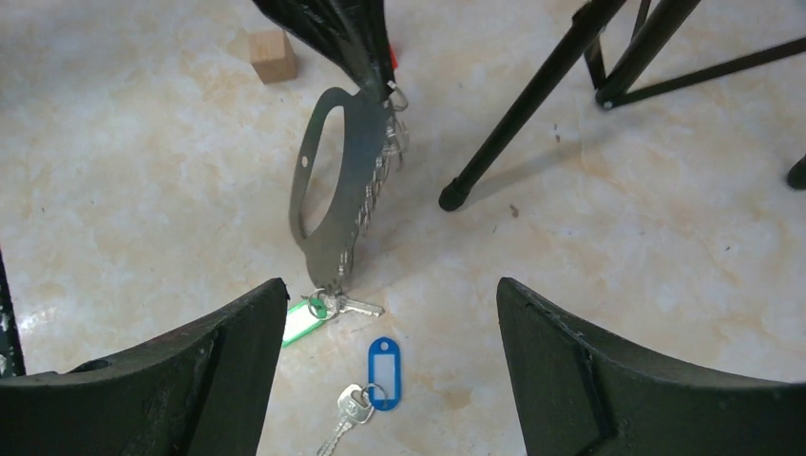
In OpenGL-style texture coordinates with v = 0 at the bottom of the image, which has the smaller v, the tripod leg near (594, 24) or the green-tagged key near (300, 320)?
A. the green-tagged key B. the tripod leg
A
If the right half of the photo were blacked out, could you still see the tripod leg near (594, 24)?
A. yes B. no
B
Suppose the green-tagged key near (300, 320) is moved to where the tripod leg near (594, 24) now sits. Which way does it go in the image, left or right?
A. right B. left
A
